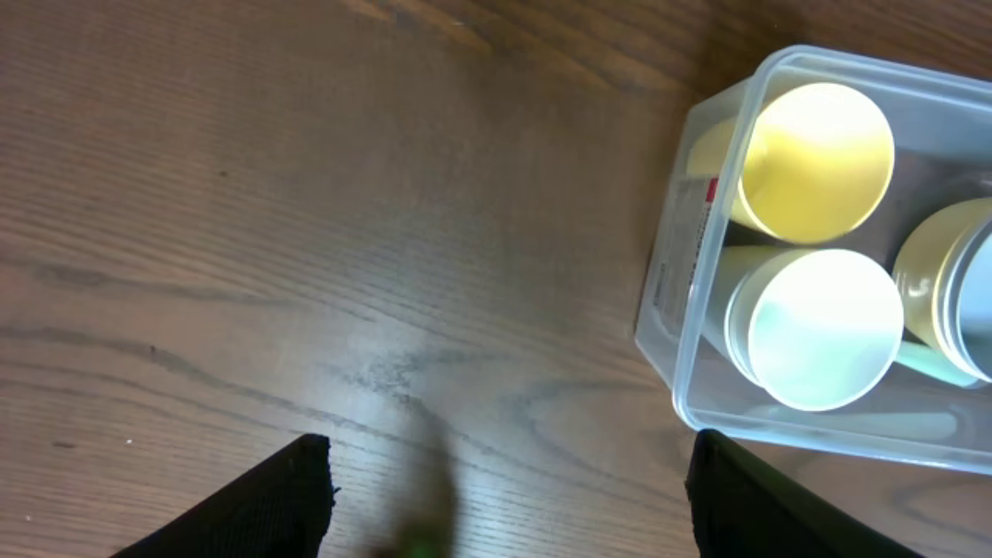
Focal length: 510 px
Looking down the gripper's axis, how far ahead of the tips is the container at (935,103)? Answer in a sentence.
Looking down the gripper's axis, the fingertips are behind the container at (935,103) by 185 millimetres.

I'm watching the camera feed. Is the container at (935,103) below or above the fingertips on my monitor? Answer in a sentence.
In the 2D image, the container at (935,103) is above the fingertips.

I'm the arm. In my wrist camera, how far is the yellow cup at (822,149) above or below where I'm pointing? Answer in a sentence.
Looking through the wrist camera, the vertical separation between the gripper's forward line and the yellow cup at (822,149) is 17 millimetres up.

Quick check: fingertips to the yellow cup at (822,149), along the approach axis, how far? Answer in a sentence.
For the fingertips to be even with the yellow cup at (822,149), the arm must advance 204 millimetres.

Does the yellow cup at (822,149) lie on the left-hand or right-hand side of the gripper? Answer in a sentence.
The side of the gripper that the yellow cup at (822,149) is on is the right.

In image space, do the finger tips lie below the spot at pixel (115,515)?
No.

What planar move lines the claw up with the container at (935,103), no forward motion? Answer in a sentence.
In the plane normal to the approach direction, the tool must move to align with the container at (935,103) by 212 millimetres to the right and 43 millimetres up.

